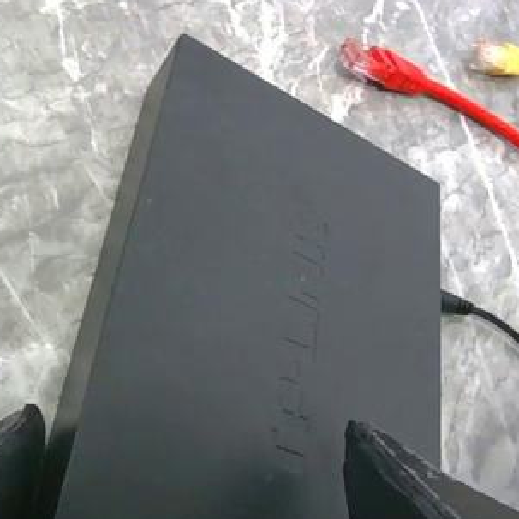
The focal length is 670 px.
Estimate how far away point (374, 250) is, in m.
0.194
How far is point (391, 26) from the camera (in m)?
0.293
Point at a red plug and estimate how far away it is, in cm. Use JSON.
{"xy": [375, 65], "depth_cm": 26.1}
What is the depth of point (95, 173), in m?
0.188
